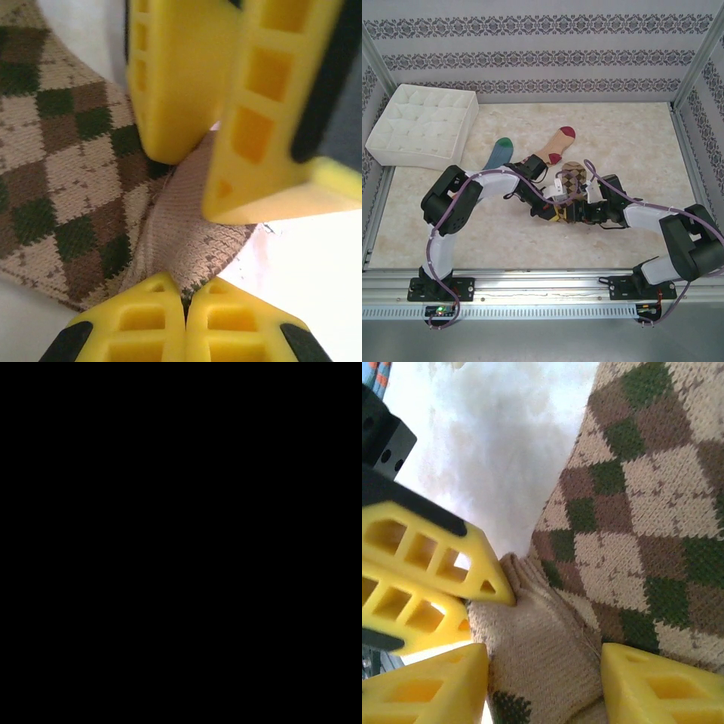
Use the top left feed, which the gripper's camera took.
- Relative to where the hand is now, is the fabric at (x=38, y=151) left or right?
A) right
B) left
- B
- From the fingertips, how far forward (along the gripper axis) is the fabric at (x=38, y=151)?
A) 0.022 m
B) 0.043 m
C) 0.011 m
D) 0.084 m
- A
